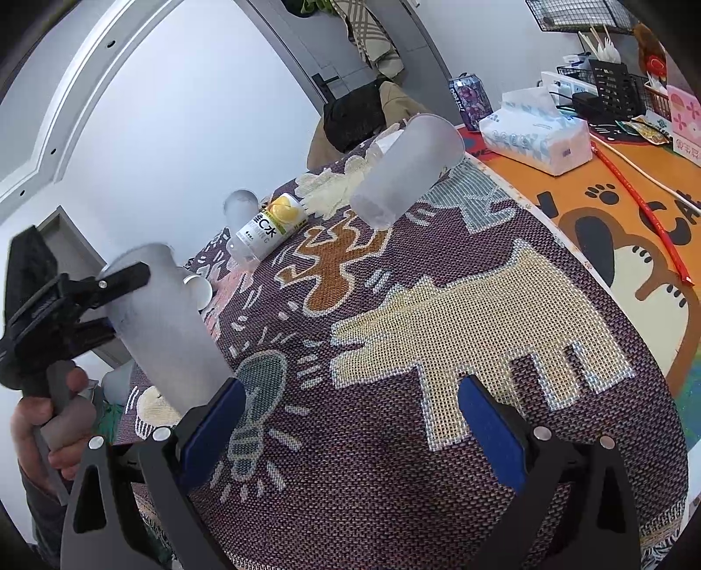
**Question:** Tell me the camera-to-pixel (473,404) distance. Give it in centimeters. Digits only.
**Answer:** 9.6

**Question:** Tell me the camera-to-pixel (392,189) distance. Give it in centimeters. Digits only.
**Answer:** 25.8

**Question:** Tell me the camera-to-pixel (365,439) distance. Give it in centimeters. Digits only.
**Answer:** 14.5

